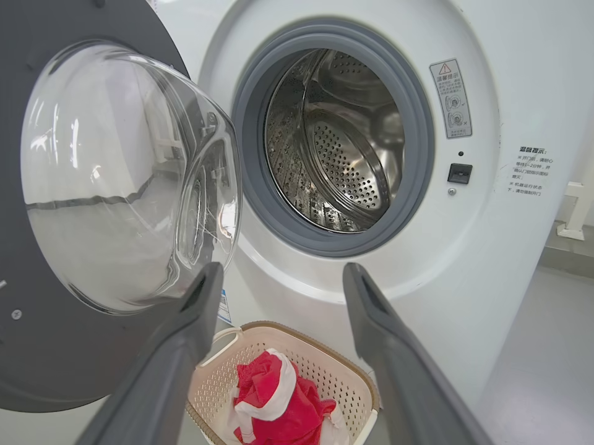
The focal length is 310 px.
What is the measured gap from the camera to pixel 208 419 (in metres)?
0.520

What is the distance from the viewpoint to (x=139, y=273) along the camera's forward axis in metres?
0.305

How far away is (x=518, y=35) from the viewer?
29.4 centimetres

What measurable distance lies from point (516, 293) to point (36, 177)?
49.1 centimetres

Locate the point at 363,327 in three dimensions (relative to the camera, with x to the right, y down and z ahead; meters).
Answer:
(0.018, 0.029, 0.084)

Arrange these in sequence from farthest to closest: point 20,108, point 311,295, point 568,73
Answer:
point 311,295 → point 568,73 → point 20,108

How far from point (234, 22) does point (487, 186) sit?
421 millimetres

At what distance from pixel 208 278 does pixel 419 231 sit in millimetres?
384

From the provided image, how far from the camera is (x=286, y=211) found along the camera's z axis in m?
0.628

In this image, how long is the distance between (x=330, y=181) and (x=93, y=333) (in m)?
0.738

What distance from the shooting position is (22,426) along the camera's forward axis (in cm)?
53.2

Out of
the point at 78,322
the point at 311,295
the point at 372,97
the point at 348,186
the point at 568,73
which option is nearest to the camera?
the point at 78,322

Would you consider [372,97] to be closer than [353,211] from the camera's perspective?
Yes

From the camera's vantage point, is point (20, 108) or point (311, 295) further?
point (311, 295)

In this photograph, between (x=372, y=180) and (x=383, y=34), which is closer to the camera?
(x=383, y=34)

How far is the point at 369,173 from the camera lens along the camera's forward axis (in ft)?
2.725

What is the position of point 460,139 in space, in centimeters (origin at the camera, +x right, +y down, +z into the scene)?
(18.3, -9.3, 36.4)

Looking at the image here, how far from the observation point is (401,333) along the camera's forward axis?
0.245ft

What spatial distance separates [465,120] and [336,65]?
51.2cm

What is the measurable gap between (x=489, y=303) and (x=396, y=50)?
0.323 m

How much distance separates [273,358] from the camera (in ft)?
1.554

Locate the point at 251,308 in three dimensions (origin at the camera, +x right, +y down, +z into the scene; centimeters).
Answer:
(-10.8, 19.9, 68.2)

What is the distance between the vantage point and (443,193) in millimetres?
393
